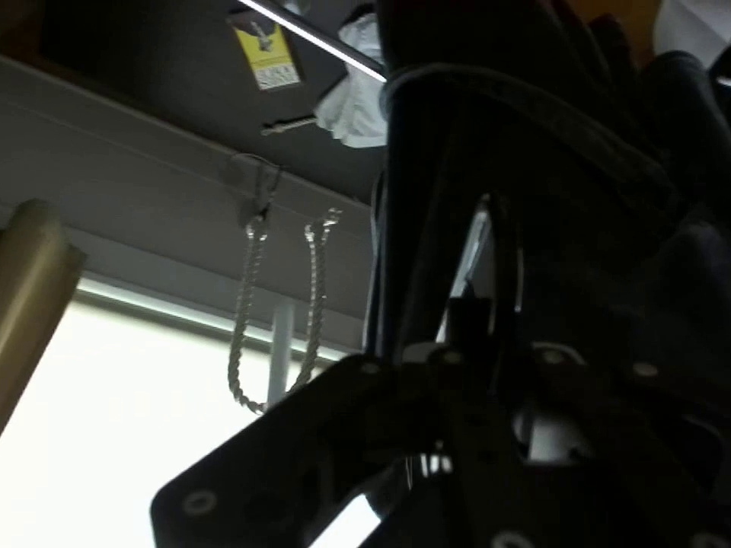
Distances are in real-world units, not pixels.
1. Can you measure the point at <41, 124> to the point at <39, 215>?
roughly 0.53 metres
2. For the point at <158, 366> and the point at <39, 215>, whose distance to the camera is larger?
the point at <158, 366>
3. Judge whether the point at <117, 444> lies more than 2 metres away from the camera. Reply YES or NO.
NO
